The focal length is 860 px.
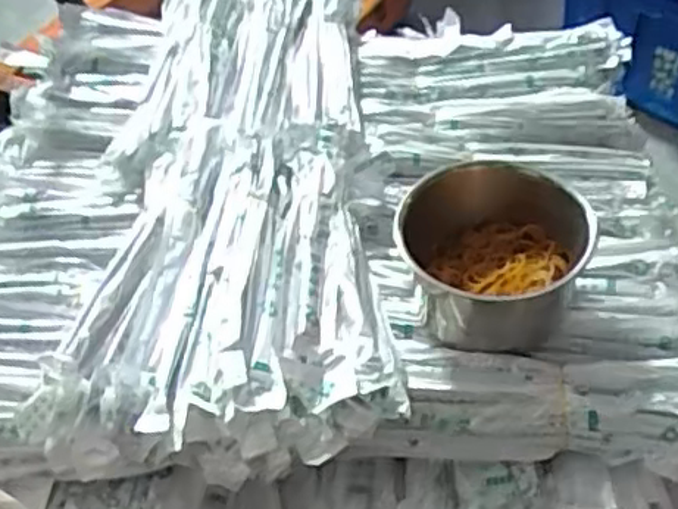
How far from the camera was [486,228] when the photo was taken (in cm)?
65.2

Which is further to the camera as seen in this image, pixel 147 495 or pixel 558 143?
pixel 558 143

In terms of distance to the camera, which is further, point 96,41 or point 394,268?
point 96,41

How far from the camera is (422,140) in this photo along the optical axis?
0.767m

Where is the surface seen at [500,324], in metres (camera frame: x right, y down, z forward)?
(0.115, 0.050, 0.610)

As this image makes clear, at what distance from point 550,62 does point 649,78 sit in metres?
0.584

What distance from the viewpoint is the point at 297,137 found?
0.720m

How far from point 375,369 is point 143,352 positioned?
0.152 meters

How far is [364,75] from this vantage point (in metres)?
0.847

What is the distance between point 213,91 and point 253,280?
26.4cm

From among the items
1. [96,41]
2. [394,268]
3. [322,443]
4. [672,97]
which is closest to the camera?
[322,443]

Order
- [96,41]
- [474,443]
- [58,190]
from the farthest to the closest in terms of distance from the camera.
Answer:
[96,41] > [58,190] > [474,443]

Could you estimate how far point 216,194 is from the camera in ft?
2.215

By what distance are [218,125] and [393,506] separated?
33.6 cm

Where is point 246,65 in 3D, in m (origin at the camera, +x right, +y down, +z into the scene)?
(-0.088, -0.180, 0.823)

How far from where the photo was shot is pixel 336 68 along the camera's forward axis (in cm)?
80.2

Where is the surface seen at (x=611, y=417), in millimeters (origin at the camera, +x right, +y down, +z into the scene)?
(179, 107, 560)

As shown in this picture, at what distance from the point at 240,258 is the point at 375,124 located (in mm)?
219

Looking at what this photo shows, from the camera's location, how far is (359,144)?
2.437ft

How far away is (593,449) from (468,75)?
39.8 centimetres

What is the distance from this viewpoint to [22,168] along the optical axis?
779 millimetres

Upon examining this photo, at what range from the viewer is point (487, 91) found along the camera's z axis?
815 millimetres

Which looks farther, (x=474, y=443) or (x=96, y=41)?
(x=96, y=41)
